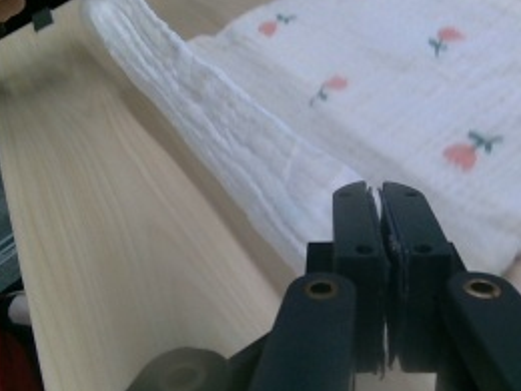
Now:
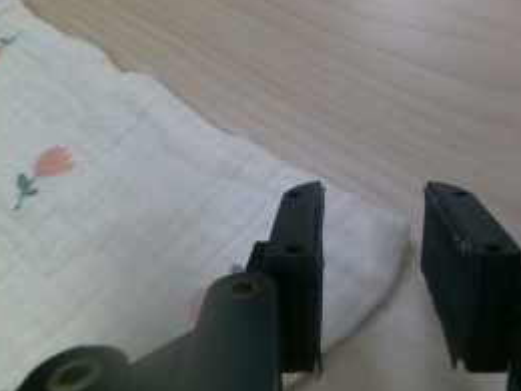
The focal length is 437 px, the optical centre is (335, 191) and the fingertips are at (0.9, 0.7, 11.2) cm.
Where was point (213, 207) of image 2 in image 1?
out of view
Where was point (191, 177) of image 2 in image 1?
out of view
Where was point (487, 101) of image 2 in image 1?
out of view
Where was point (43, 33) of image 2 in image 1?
out of view
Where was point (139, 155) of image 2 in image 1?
[512, 31]
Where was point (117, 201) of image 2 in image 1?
[507, 52]
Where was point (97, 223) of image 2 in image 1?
[497, 62]
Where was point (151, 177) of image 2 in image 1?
out of view
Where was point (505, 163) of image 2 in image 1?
out of view
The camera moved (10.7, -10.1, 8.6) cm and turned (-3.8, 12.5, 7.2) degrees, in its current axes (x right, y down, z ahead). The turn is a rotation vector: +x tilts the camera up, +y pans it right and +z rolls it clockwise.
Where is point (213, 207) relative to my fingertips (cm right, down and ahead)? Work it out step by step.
Same point in image 1: out of view, so can't triangulate
Depth ≈ 14.8 cm
Right of the camera = (x − centre x) × depth / focal length = (213 − 335) × 14.8 / 437 = -4.1 cm
Down from the camera = (y − centre y) × depth / focal length = (207 − 191) × 14.8 / 437 = 0.5 cm
Offset = (right, down, depth) − fingertips = (-4.1, 0.5, 14.8) − (0.9, 0.7, 11.2) = (-5.0, -0.2, 3.6) cm
Would closing now pinch that exact spot? no
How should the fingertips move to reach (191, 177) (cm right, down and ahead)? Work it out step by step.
Same point in image 1: out of view, so can't triangulate
Depth ≈ 15.6 cm
Right of the camera = (x − centre x) × depth / focal length = (191 − 335) × 15.6 / 437 = -5.1 cm
Down from the camera = (y − centre y) × depth / focal length = (177 − 191) × 15.6 / 437 = -0.5 cm
Offset = (right, down, depth) − fingertips = (-5.1, -0.5, 15.6) − (0.9, 0.7, 11.2) = (-6.0, -1.2, 4.4) cm
Would closing now pinch that exact spot? no
